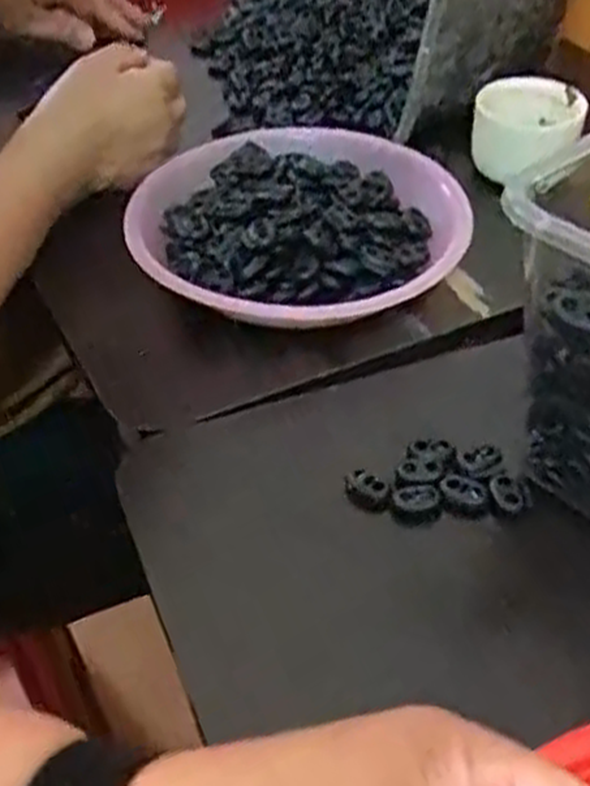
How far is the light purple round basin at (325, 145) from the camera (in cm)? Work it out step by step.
Edge pixels: (122, 228), (473, 228)
Real span ≈ 20.8 cm
Apparent span = 473 - 122 = 351 px
Focal length ≈ 950 px
Depth = focal length · real span / apparent span = 950 · 20.8 / 351 = 56.3 cm
